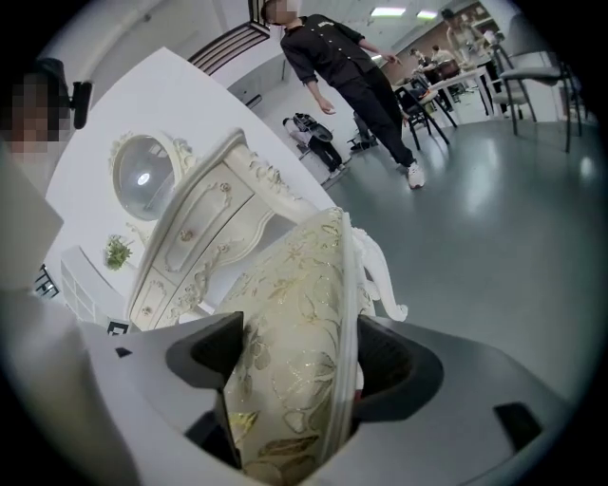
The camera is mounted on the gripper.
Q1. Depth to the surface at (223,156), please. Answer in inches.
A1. About 11.4 in.

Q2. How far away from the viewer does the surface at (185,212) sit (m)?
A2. About 0.298 m.

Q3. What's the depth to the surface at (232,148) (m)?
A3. About 0.289 m.

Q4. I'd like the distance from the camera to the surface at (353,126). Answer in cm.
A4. About 277.3 cm.

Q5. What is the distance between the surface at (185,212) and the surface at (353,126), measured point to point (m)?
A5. About 4.025 m.

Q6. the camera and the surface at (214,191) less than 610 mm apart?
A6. Yes.

